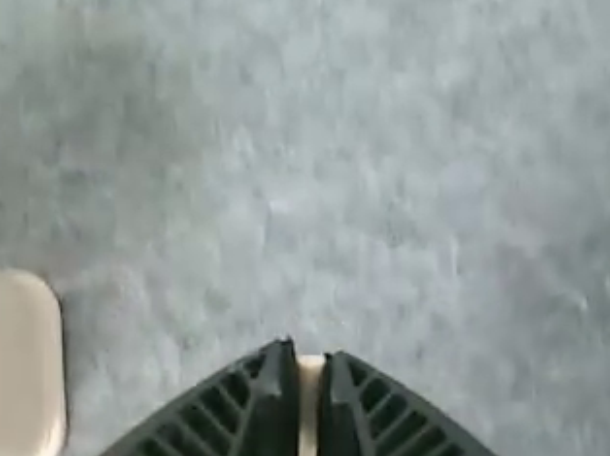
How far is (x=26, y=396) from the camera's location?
0.269 m

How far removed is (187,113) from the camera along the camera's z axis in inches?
12.73

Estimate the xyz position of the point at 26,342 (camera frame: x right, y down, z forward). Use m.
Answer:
(-0.085, 0.035, 0.275)

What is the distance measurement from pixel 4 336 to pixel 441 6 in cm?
18.2

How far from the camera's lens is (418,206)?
0.944ft

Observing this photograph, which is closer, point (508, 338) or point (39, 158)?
point (508, 338)

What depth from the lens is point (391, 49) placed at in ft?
1.018

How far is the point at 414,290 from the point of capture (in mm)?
279

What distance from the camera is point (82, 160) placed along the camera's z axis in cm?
32.8

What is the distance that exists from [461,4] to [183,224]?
0.125m

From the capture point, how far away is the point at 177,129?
32.2 centimetres

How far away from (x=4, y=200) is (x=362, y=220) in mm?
135

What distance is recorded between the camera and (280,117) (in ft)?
1.026

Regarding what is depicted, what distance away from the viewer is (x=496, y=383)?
0.261 meters

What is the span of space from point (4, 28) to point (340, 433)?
28.7cm

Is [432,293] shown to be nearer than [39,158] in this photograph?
Yes

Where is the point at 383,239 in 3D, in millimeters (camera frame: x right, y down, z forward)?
(26, 4, 287)

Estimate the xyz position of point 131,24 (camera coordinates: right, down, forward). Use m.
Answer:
(-0.066, -0.078, 0.341)

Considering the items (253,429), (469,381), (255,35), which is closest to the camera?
(253,429)

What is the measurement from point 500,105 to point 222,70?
0.338 feet

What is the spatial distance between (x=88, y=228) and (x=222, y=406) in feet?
0.691

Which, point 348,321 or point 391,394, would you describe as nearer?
point 391,394

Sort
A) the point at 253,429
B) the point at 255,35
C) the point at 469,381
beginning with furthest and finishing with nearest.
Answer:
the point at 255,35
the point at 469,381
the point at 253,429
